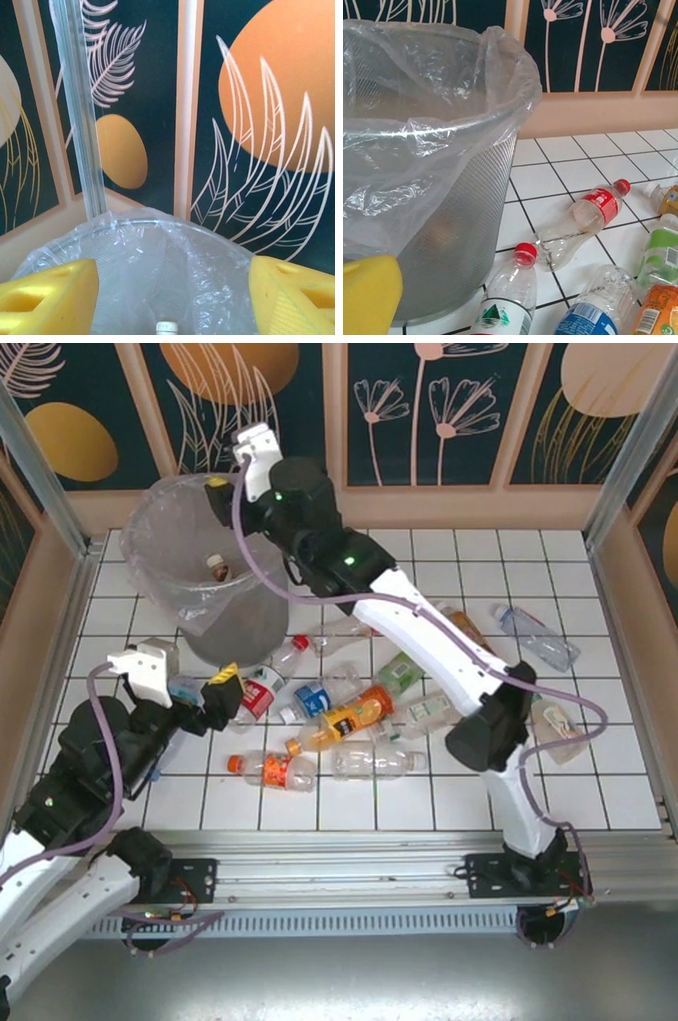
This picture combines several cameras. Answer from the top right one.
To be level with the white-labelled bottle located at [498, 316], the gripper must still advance 0.15 m.
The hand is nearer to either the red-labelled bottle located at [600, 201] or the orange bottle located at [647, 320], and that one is the orange bottle.
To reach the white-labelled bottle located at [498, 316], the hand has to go left.
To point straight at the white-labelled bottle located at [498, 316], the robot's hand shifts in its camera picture down.
